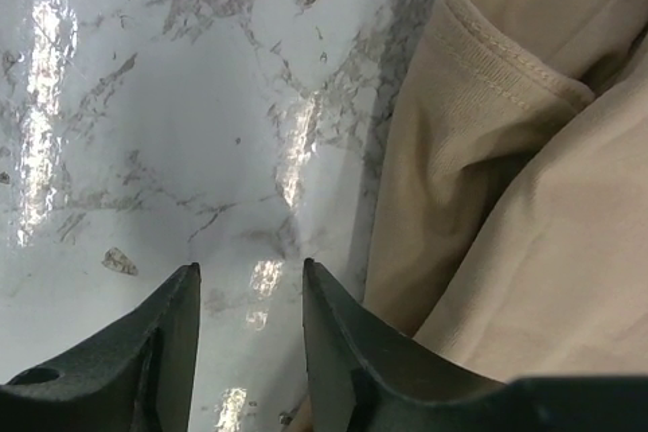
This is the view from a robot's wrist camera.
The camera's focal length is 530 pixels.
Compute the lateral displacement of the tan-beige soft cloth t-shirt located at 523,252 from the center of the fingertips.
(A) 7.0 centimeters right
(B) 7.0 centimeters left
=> A
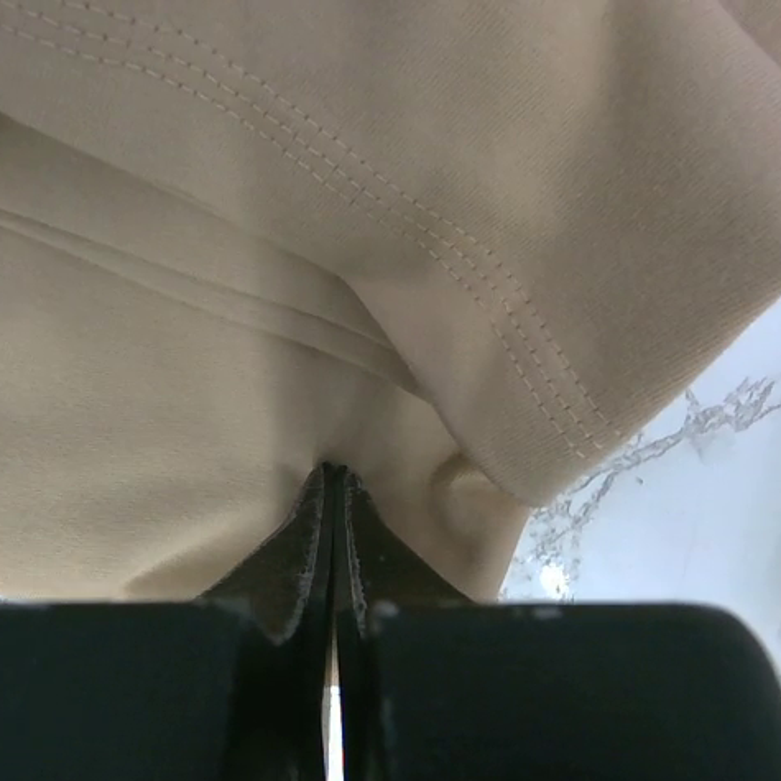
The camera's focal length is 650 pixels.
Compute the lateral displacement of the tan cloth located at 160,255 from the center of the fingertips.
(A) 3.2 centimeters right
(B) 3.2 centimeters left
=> B
